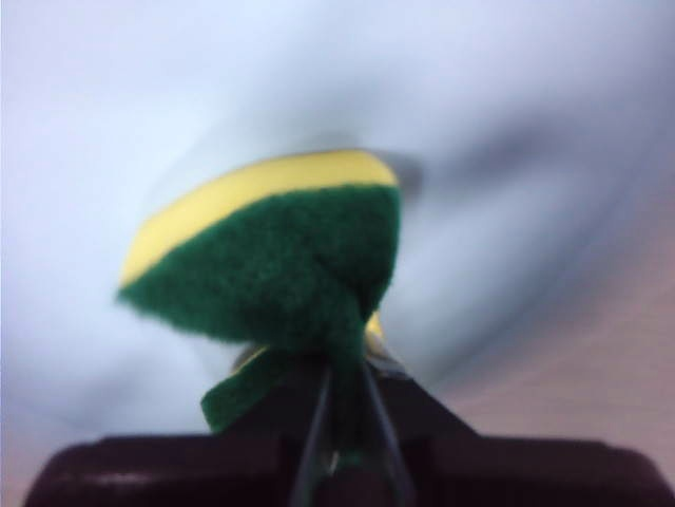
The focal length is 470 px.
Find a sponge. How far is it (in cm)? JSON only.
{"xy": [272, 258], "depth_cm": 12.9}
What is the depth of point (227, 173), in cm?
15.2
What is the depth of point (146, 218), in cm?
15.2
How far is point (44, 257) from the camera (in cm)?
15.3
